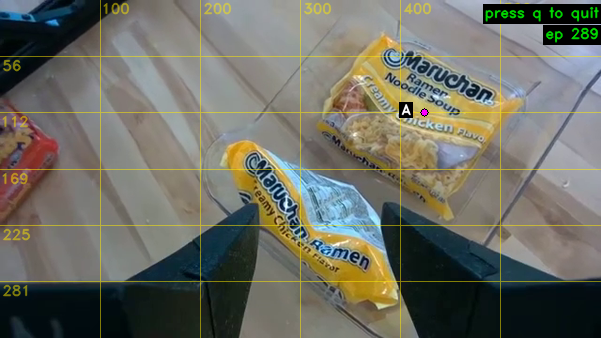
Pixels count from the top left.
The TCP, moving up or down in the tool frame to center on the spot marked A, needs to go 0.010m up.
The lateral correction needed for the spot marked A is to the right.
